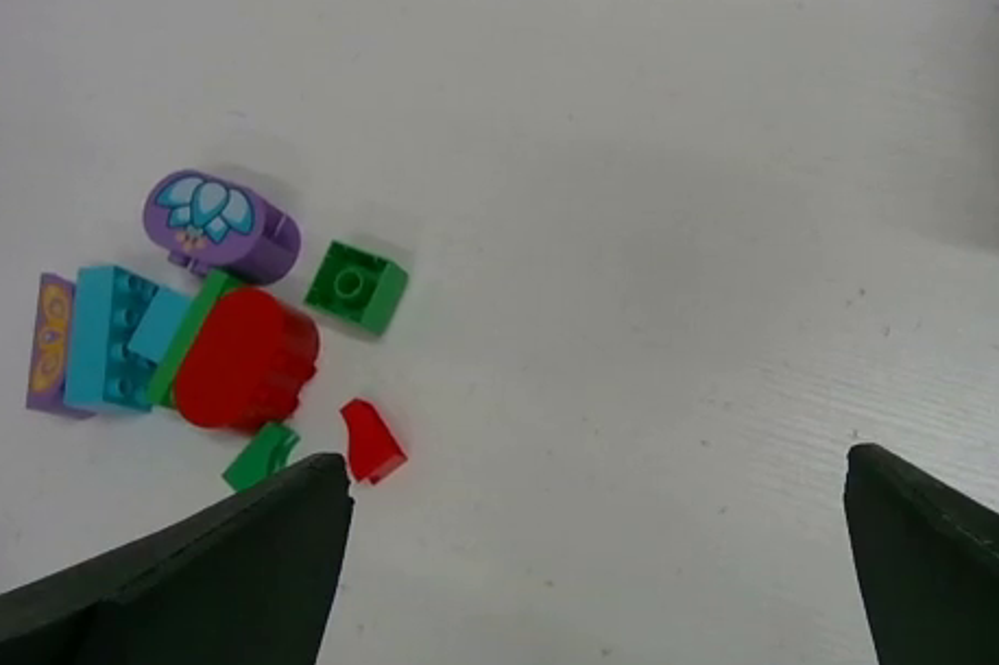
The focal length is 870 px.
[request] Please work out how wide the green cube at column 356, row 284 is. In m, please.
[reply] 0.037
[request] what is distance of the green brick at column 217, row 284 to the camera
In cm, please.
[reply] 37.3
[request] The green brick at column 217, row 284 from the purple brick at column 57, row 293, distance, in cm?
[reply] 8.0
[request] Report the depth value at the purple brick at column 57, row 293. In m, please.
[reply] 0.386
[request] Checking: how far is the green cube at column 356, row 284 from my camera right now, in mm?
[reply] 384
